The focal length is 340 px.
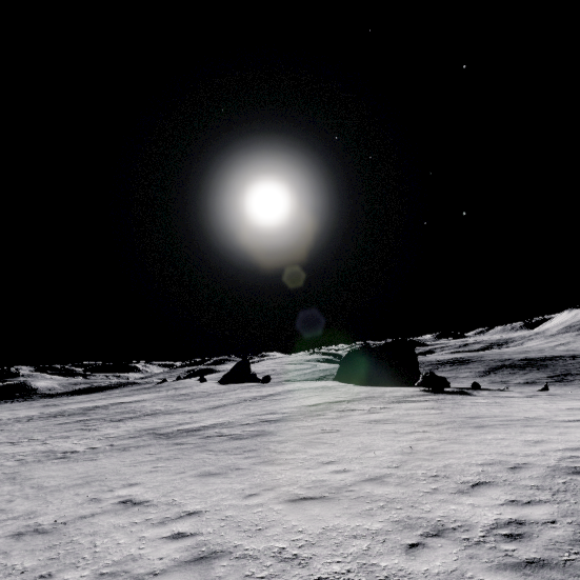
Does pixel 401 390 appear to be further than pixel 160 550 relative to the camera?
Yes

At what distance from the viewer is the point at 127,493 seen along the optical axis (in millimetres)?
9072

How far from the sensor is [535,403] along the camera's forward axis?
16981mm

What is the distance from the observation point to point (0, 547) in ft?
21.6

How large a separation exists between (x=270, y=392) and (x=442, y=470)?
33.7 metres

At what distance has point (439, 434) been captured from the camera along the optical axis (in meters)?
11.4

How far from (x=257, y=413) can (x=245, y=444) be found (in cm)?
1040

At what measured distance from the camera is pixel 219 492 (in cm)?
807

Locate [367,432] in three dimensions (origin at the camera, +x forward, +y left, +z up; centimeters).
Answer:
(1317, -312, -577)

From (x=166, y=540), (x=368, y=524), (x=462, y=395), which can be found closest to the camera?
(x=368, y=524)

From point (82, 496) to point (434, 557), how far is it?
948 cm

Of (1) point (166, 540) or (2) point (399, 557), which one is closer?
(2) point (399, 557)

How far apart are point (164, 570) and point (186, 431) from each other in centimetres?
1635

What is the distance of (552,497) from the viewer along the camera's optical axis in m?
5.48

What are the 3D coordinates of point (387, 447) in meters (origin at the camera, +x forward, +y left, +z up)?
(10.37, -3.10, -5.06)

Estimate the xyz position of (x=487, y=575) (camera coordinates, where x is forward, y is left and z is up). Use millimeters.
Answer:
(3719, -2288, -3322)

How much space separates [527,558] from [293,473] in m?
5.87

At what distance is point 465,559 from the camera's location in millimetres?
4065

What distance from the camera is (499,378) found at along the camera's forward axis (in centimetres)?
6554

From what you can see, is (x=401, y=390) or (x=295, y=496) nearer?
(x=295, y=496)

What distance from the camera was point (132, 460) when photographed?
13.5 meters

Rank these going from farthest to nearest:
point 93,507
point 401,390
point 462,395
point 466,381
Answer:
point 466,381 → point 401,390 → point 462,395 → point 93,507

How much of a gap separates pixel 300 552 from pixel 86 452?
17.0 metres
